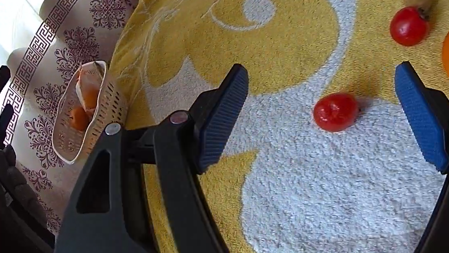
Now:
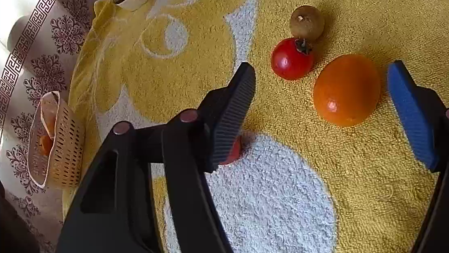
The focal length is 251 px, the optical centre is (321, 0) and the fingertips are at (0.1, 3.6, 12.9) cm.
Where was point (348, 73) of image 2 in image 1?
out of view
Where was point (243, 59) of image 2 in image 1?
[348, 30]
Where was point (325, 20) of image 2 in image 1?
out of view
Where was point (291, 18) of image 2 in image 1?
out of view
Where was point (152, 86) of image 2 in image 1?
[228, 58]
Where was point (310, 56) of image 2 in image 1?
[427, 24]
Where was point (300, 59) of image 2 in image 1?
[419, 26]
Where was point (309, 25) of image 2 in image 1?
out of view
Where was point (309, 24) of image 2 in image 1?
out of view
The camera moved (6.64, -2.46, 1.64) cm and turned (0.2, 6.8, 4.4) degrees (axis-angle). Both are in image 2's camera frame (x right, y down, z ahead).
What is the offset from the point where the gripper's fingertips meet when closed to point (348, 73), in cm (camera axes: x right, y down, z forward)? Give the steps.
Match in image 1: out of view, so can't triangulate
Estimated depth ~ 12.8 cm
Right of the camera = (x - centre x) * depth / focal length = (348 - 321) * 12.8 / 251 = 1.4 cm
Down from the camera = (y - centre y) * depth / focal length = (73 - 0) * 12.8 / 251 = 3.7 cm
Offset = (right, down, depth) - fingertips = (1.4, 3.7, 12.8) - (0.1, 3.6, 12.9) = (1.3, 0.1, -0.1) cm
Between the fingers? yes
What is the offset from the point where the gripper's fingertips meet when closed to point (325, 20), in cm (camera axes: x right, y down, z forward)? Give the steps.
Match in image 1: out of view, so can't triangulate
Estimated depth ~ 19.6 cm
Right of the camera = (x - centre x) * depth / focal length = (325 - 321) * 19.6 / 251 = 0.3 cm
Down from the camera = (y - centre y) * depth / focal length = (20 - 0) * 19.6 / 251 = 1.6 cm
Offset = (right, down, depth) - fingertips = (0.3, 1.6, 19.6) - (0.1, 3.6, 12.9) = (0.2, -2.0, 6.7) cm
Between the fingers? no
